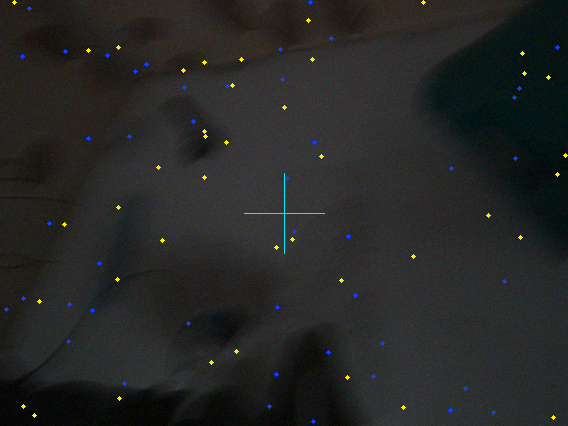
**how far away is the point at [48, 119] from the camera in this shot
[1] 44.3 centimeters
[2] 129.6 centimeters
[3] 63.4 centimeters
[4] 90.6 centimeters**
[3]

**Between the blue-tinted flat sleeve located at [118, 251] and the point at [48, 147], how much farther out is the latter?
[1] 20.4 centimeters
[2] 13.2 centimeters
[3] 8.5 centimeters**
[2]

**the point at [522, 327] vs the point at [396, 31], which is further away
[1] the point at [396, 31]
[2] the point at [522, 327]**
[1]

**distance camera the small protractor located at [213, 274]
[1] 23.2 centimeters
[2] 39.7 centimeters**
[2]

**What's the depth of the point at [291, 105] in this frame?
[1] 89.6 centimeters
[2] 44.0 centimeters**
[2]

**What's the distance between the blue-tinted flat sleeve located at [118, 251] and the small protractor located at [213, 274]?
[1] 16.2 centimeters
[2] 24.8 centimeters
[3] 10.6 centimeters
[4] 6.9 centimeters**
[2]

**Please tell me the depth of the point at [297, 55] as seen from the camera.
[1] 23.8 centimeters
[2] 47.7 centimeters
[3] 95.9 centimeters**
[2]

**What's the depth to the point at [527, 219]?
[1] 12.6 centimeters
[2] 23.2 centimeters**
[2]

